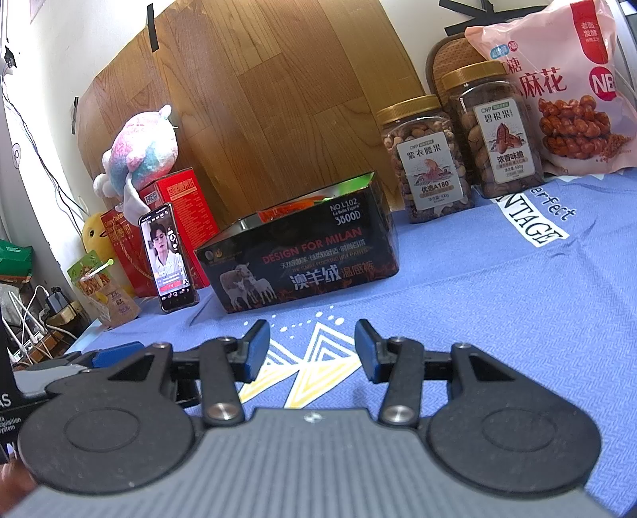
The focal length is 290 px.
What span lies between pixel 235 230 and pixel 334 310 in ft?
0.72

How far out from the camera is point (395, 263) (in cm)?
26.6

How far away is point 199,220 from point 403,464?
0.51 meters

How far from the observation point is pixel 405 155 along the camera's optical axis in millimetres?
336

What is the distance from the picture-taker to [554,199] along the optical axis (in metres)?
0.23

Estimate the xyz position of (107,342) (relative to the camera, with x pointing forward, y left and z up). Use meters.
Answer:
(0.400, 0.345, -0.148)

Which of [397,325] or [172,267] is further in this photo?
[172,267]

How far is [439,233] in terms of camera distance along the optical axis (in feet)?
0.99

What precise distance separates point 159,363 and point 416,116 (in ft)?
1.20

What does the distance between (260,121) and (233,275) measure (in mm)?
288

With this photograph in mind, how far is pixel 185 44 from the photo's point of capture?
0.41 m

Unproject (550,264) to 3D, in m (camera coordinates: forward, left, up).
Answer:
(0.165, -0.175, -0.007)

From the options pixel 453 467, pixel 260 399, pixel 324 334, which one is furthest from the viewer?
pixel 324 334

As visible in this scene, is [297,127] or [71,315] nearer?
[297,127]

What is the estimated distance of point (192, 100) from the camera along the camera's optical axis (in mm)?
468

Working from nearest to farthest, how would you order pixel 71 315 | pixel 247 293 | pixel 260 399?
pixel 260 399, pixel 247 293, pixel 71 315

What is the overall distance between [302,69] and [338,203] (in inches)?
11.45

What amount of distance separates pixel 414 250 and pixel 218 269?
0.21m

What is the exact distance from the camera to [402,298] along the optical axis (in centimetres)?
22.1

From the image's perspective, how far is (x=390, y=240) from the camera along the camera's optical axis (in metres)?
0.27

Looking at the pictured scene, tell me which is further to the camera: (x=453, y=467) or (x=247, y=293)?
(x=247, y=293)

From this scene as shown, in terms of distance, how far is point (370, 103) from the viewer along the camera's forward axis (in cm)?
40.7

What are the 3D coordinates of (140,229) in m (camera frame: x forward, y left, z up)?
(0.431, 0.282, 0.043)
